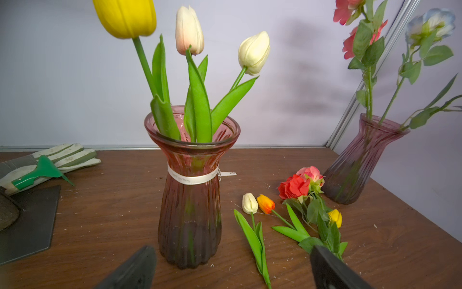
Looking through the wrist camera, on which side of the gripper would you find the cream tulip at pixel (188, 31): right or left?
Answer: Left.
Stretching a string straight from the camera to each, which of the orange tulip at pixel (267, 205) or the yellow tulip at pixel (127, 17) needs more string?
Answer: The orange tulip.
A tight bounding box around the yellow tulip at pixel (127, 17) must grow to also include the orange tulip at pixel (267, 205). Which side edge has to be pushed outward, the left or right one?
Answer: Right.
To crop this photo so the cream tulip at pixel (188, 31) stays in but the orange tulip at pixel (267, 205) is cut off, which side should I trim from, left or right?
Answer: Right.
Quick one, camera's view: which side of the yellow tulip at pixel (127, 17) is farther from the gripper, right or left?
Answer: Left.
